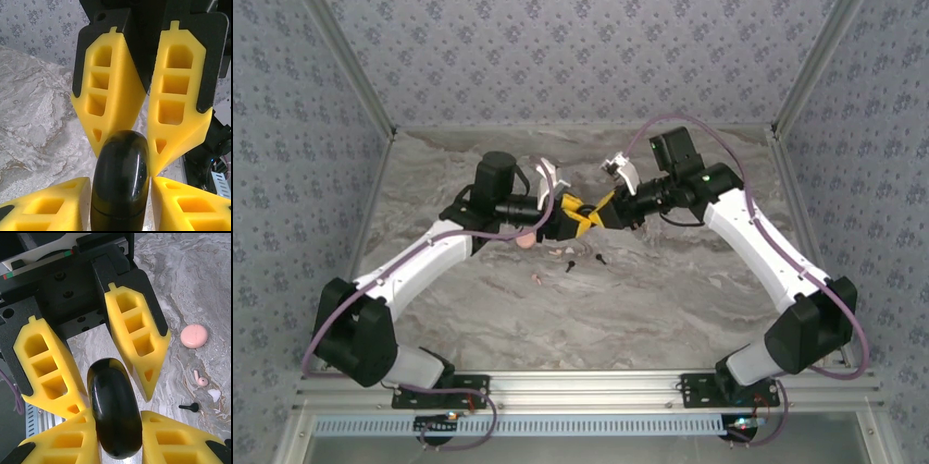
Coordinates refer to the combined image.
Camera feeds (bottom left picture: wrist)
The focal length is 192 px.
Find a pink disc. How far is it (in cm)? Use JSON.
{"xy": [193, 336], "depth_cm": 36.1}
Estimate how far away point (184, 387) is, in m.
0.347
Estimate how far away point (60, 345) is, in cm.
10.6
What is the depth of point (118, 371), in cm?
8.7
